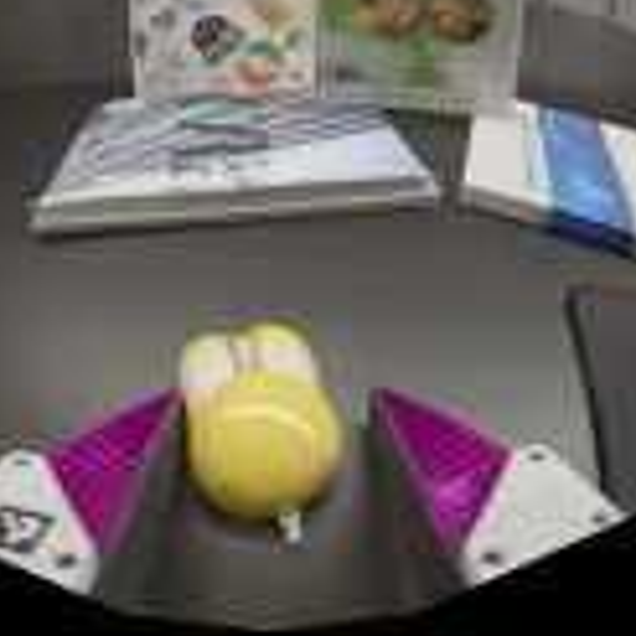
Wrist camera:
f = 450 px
I want to know how far the desk near (2,318) is from pixel (255,442). Answer in centimetres.
=> around 19.6 cm
Determine whether pixel (633,178) or the desk near (2,318) is closer to the camera.
=> the desk near (2,318)
Pixel (530,364) further away than pixel (261,28)?
=> no
What's the distance from my viewpoint to the smaller card near (219,33) in centimetres?
=> around 41.8 cm
pixel (483,286) or pixel (188,581) nearer to camera
=> pixel (188,581)
Estimate how far from the lens pixel (473,183) is. Answer in centimetres.
=> around 31.7 cm
Work out how far pixel (255,442) is from the camera's viewpoint. Answer in centimetres.
=> around 14.5 cm
